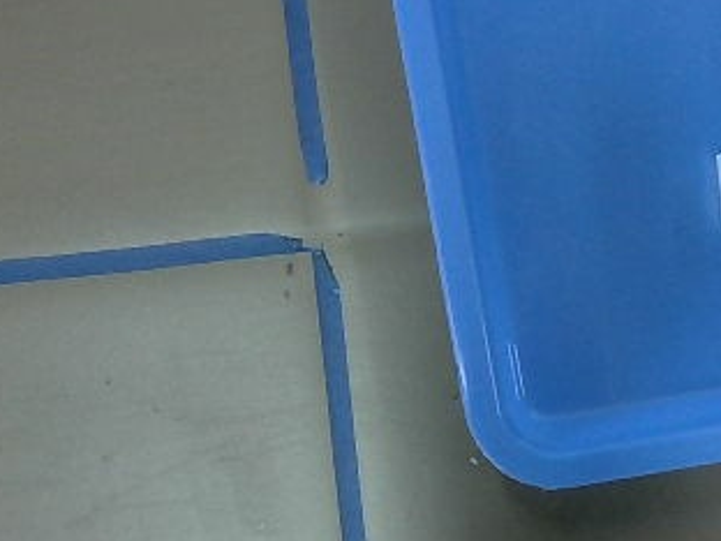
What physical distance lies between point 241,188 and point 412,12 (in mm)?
105

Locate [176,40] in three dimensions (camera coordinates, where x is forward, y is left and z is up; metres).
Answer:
(0.465, 0.076, 0.096)

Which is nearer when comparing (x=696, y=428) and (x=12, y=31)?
(x=696, y=428)

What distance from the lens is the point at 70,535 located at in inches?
18.72

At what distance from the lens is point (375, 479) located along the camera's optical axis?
459 millimetres

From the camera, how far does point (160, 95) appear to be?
466mm

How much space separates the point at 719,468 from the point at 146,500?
0.805ft

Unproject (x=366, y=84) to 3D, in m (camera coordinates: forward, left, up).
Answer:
(0.456, -0.003, 0.078)

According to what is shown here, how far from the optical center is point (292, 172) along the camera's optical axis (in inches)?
18.12

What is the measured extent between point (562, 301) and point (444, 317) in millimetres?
51

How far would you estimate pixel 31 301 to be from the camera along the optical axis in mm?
475

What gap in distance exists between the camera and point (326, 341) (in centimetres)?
46.0

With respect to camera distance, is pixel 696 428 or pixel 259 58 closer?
pixel 696 428

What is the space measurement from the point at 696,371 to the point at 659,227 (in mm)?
63

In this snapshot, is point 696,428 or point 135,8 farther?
point 135,8

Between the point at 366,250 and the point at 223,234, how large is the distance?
61mm

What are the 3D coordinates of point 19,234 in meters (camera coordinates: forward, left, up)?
(0.475, 0.142, 0.015)

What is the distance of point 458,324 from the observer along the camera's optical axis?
1.379 ft

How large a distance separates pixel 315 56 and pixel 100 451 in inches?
7.51

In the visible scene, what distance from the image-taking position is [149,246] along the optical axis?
46.8 cm

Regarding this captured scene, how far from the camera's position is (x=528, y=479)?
420mm
